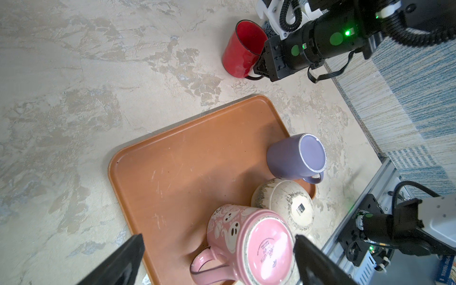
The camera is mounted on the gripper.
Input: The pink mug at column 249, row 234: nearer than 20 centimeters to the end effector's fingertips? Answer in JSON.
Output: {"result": true}
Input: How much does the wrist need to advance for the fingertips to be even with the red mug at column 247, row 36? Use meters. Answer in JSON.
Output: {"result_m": 0.387}
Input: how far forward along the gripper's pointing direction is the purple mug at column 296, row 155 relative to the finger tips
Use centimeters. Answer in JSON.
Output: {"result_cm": 19.0}
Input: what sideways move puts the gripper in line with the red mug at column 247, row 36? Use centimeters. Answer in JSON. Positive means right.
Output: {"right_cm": 7.6}
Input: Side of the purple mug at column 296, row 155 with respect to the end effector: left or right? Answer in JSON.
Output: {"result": "right"}
